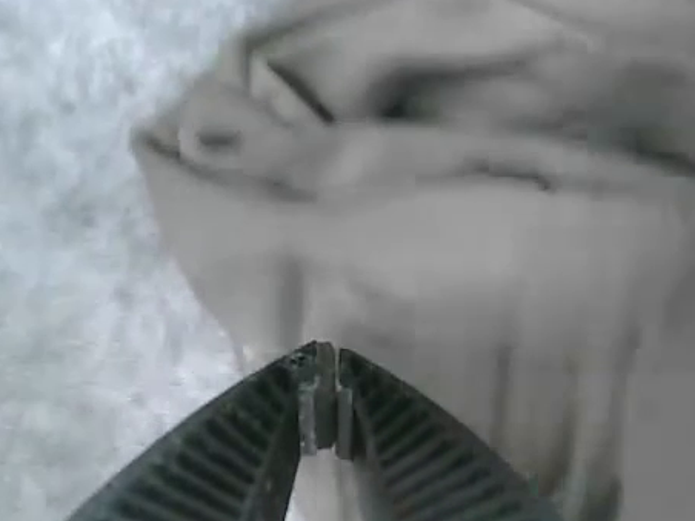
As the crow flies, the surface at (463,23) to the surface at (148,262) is 7.6 cm.
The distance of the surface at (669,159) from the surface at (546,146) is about 2.4 cm.
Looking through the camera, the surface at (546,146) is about 12.3 cm away.
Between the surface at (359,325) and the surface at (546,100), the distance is 5.7 cm.
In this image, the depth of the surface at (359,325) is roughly 14.1 cm.
